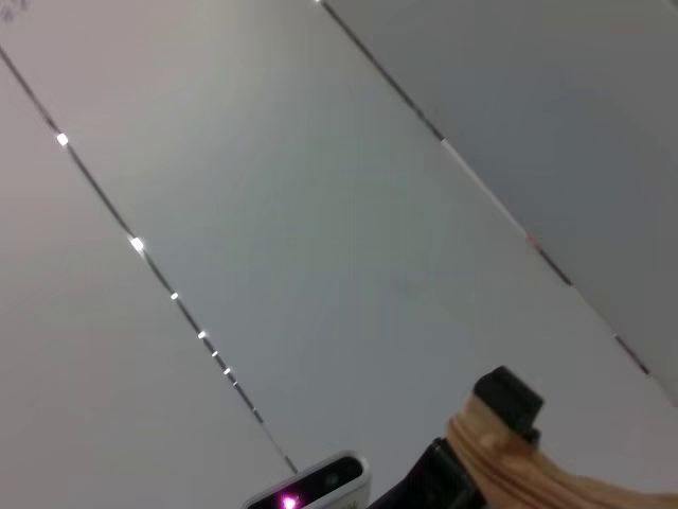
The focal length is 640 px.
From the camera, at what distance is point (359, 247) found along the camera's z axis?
2.679 feet

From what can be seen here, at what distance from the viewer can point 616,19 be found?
586mm

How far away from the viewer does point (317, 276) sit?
804 mm

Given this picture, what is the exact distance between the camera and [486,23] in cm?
69.7

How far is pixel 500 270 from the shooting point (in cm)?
81.5

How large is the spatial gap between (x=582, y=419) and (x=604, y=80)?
15.41 inches

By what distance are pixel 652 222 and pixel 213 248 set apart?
50.4cm

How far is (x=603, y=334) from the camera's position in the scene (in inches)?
31.38

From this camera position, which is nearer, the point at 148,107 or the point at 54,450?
the point at 54,450

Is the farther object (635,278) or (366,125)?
(366,125)

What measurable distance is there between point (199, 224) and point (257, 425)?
10.26 inches

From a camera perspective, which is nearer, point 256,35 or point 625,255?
point 625,255

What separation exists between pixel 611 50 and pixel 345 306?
0.404m

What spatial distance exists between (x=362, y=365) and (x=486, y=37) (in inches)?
15.77

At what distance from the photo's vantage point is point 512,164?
2.545 ft

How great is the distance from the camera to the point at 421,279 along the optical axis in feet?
2.652

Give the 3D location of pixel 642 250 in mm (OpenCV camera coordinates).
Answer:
(320, -6, 700)

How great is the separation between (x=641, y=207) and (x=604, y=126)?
9.4 cm

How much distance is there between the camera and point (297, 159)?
2.774 ft

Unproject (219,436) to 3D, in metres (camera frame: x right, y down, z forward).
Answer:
(-0.147, 0.209, 0.748)

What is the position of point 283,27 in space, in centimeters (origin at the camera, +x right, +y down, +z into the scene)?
(-8.8, -31.9, 90.0)
